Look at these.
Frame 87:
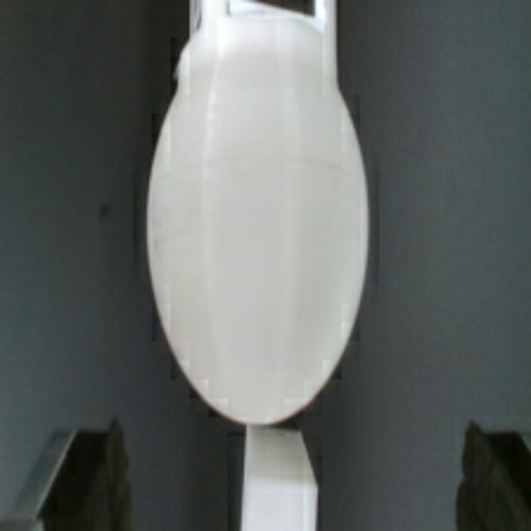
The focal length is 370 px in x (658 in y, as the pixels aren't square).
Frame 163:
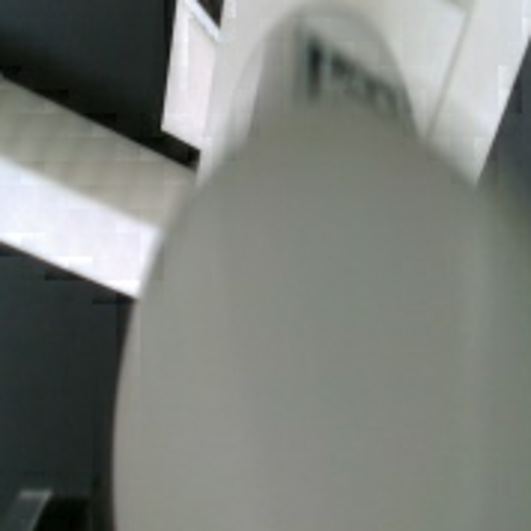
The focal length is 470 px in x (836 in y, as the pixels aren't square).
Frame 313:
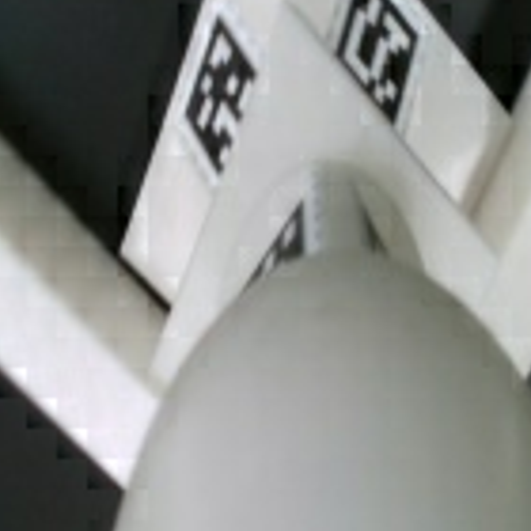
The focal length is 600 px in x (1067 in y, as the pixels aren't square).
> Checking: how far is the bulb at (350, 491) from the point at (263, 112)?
7.4 cm.
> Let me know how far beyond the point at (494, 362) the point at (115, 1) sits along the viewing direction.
11.8 cm.
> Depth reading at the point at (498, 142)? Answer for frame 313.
17.4 cm.
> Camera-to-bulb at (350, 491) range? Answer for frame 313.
5.5 cm.
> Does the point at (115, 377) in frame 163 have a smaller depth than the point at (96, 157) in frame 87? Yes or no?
No.
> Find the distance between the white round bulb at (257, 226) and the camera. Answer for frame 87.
8.1 cm.
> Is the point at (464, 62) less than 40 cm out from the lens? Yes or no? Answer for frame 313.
Yes.
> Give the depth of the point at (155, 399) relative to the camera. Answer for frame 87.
13.5 cm.
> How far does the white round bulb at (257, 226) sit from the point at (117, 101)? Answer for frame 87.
7.5 cm.
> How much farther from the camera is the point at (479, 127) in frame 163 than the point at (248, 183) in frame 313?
2.8 cm.
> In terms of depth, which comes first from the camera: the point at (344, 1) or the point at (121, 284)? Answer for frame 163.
The point at (344, 1).
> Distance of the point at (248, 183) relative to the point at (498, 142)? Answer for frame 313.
8.8 cm.
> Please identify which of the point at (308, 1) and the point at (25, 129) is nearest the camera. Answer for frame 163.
The point at (308, 1).
